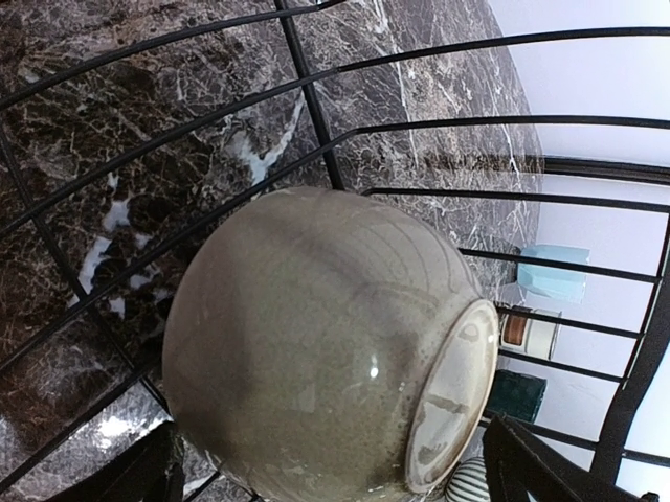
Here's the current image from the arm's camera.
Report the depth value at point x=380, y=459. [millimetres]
69 mm
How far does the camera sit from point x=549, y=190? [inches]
27.2 in
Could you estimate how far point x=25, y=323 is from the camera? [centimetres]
7.9 cm
